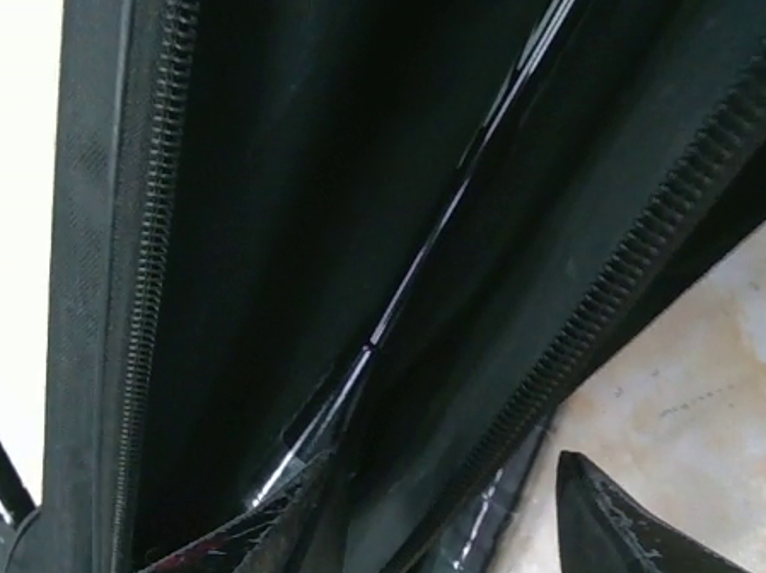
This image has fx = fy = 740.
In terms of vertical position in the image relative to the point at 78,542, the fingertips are further up.
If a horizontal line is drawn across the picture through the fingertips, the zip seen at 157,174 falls above it.
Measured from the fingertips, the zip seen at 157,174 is 3 in away.
